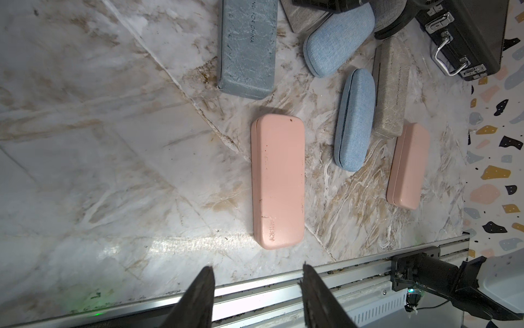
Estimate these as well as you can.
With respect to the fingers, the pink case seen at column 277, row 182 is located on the right.
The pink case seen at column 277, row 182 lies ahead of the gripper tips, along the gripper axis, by 5.4 in.
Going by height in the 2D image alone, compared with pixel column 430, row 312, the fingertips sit higher.
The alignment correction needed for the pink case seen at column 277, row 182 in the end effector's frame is 0.9 in right and 1.2 in down.
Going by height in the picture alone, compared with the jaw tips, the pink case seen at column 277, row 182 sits higher.
